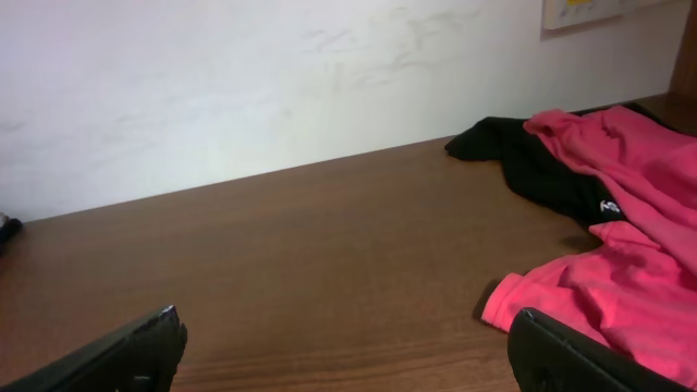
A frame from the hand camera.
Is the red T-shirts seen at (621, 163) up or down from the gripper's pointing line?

In the end effector's frame, pointing straight at the red T-shirts seen at (621, 163) requires the gripper to move down.

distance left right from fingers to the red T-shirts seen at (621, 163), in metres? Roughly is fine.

Roughly 0.30 m right for the red T-shirts seen at (621, 163).

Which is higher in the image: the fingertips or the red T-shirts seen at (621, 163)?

In the image, the red T-shirts seen at (621, 163) appears higher than the fingertips.

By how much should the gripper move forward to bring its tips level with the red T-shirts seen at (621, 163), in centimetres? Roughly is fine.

Roughly 29 cm ahead of the tips.

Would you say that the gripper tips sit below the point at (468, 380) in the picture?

No.

